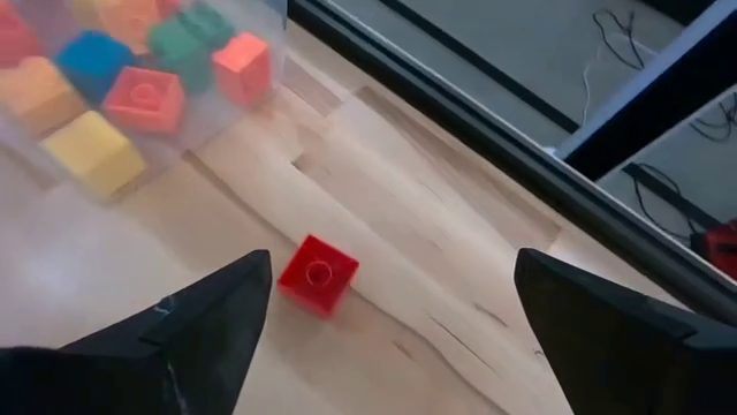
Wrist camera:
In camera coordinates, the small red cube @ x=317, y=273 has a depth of 0.192 m.
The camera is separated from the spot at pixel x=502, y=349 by 0.210 m.
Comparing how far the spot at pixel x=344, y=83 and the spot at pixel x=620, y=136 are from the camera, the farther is the spot at pixel x=620, y=136.
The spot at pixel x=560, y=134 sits 1.397 m from the camera.
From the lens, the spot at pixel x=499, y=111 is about 1.402 m away.
